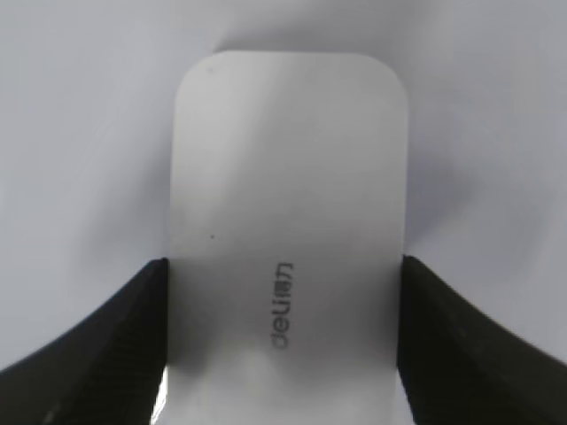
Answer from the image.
Question: Give me the depth of the eraser at (289, 222).
Answer: Roughly 107mm

Question: Give me the depth of pixel (54, 197).
Answer: Roughly 153mm

Question: closer one? pixel (176, 263) / pixel (98, 277)
Answer: Pixel (176, 263)

Question: Checking: how far is pixel (28, 297) from my camera right now?
Answer: Roughly 156mm

Question: Let me know the depth of pixel (353, 99).
Answer: Roughly 110mm

Question: Could you estimate how far pixel (527, 122) is from the camera?
Answer: Roughly 155mm

Question: Estimate how far from the lens pixel (445, 111) is.
Answer: Roughly 154mm

